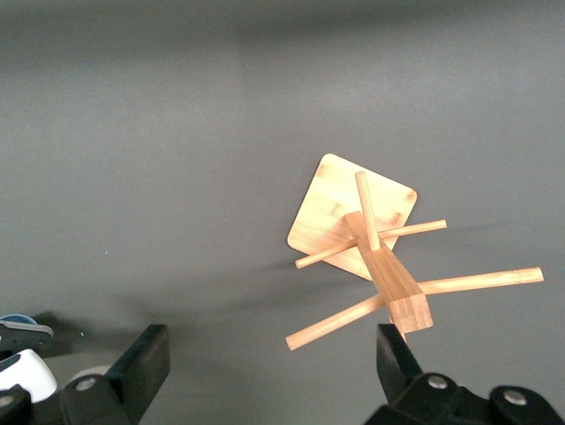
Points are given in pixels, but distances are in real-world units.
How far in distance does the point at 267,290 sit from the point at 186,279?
0.139 m

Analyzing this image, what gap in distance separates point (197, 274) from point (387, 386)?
50.9 centimetres

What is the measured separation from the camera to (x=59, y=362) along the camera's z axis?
646 millimetres

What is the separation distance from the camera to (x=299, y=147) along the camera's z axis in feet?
1.845

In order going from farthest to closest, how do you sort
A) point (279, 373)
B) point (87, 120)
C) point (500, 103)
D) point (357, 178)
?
point (279, 373) → point (87, 120) → point (500, 103) → point (357, 178)

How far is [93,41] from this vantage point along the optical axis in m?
0.558

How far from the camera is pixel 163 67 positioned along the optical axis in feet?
1.827

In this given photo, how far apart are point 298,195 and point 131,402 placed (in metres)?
0.469

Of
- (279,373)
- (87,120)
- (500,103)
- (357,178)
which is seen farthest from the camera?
(279,373)

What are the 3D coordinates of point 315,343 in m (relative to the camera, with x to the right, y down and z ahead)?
(0.057, 0.225, 0.610)

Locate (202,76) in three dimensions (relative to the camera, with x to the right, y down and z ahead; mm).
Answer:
(-125, -212, 555)

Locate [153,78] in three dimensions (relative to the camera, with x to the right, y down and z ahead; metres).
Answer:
(-0.203, -0.211, 0.561)

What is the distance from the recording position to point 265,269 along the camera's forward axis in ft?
1.955

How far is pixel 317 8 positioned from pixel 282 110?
0.159 m

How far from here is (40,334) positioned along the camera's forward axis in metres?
0.567

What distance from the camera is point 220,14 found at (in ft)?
1.771

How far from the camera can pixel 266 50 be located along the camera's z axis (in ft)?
1.783

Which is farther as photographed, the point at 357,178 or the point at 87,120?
the point at 87,120

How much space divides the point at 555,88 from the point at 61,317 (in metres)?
0.894

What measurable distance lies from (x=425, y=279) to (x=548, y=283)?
19.9cm

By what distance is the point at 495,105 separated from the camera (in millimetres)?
534

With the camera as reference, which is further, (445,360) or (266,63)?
(445,360)

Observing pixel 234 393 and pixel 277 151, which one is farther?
pixel 234 393
